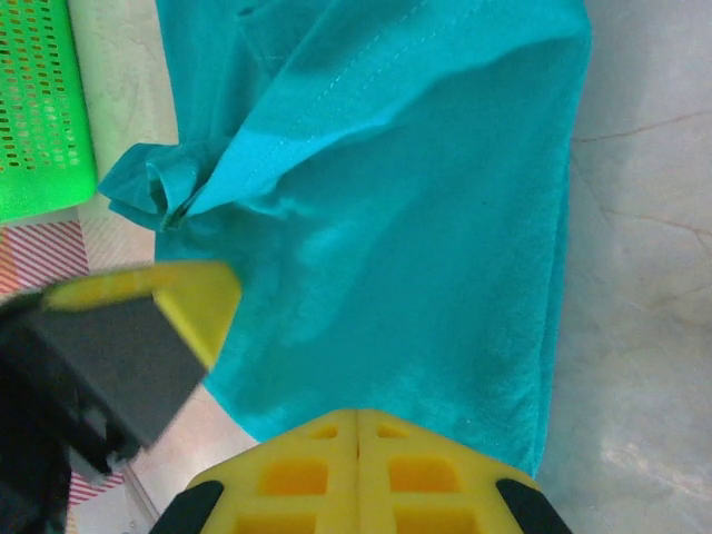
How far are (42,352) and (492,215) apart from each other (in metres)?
0.140

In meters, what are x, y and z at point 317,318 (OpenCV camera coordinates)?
(-0.012, 0.019, 0.162)

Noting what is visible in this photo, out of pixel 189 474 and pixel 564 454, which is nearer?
pixel 564 454

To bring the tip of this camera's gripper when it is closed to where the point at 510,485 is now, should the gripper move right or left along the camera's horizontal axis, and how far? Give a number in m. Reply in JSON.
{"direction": "right", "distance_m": 0.021}

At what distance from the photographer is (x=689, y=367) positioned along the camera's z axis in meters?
0.090

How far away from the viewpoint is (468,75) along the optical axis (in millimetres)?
105

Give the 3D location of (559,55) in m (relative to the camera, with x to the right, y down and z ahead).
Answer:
(0.044, -0.045, 0.092)

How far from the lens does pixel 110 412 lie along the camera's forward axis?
0.148 meters

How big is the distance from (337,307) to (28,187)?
37.8 cm

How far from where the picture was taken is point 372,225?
13.6 cm

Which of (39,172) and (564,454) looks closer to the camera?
(564,454)

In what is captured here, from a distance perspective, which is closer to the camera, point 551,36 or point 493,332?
point 551,36

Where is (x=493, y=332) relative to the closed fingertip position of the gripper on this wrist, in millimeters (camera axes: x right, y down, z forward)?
(36, -18, 23)

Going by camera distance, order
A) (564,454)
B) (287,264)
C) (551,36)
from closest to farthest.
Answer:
1. (551,36)
2. (564,454)
3. (287,264)

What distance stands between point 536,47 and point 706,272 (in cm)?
5.8

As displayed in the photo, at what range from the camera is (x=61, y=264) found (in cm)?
62.1

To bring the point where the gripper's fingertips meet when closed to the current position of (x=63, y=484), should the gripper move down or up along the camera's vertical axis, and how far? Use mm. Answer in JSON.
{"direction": "down", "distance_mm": 34}

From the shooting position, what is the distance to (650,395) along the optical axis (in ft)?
0.316

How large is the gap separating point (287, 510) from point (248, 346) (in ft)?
0.467

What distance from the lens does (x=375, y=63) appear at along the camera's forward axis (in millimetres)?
109

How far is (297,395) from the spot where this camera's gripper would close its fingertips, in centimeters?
8.7

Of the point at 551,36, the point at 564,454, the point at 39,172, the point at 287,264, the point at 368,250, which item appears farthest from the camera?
the point at 39,172

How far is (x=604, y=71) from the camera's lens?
0.091 metres

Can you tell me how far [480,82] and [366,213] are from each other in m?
0.050

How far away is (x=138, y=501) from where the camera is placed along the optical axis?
63.1 cm

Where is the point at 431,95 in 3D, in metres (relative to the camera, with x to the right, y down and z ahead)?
(0.021, -0.045, 0.112)

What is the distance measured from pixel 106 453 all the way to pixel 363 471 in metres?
0.130
